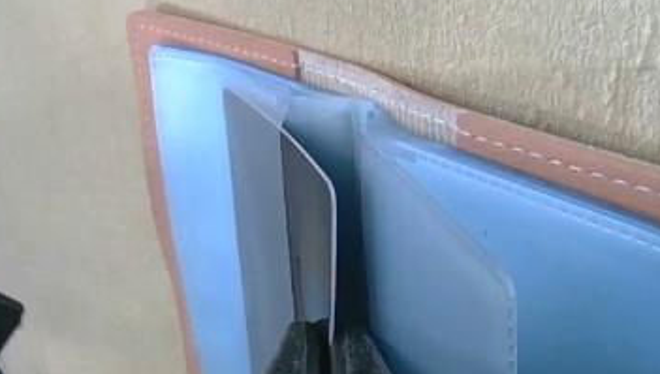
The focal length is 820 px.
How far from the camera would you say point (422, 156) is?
0.12 m

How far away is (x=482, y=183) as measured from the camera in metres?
0.12

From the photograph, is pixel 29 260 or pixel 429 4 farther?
pixel 29 260

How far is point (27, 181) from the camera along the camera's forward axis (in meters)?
0.31

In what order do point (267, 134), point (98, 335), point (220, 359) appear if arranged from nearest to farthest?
1. point (267, 134)
2. point (220, 359)
3. point (98, 335)

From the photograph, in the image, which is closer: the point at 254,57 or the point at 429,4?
the point at 429,4

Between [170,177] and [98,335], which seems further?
[98,335]

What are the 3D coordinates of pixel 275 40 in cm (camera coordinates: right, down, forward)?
(-1.0, -2.7, 15.5)

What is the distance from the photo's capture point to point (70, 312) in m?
0.33

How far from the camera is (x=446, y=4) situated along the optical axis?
119 mm

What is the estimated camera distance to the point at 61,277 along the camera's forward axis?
323mm

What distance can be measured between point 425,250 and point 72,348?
0.851 feet

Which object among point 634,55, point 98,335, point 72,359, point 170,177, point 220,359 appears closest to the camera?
point 634,55

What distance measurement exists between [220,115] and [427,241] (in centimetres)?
6.2

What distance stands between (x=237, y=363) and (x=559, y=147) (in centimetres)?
12.9

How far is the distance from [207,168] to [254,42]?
36 millimetres

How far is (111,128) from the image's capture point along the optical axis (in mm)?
231

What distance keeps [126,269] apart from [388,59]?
0.508 ft

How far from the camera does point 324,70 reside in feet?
0.48

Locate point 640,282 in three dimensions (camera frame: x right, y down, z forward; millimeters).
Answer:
(38, 12, 100)

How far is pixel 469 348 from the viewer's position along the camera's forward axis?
12.7 cm

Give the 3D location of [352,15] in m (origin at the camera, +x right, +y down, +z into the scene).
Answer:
(0.004, -0.028, 0.136)

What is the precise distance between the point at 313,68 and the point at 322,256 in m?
0.03
